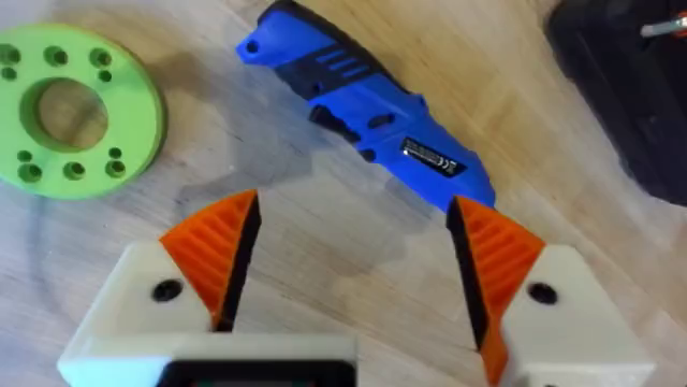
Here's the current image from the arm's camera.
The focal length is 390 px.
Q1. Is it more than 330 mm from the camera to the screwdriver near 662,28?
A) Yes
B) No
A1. B

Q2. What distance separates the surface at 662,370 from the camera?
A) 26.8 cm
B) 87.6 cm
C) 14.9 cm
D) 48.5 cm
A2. D

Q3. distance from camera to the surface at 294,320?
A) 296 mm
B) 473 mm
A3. A

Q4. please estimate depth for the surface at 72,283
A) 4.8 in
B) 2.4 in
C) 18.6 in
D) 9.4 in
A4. D

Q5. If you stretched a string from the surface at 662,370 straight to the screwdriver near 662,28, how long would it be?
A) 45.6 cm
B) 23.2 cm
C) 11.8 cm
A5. A

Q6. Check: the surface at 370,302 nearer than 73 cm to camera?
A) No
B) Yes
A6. B

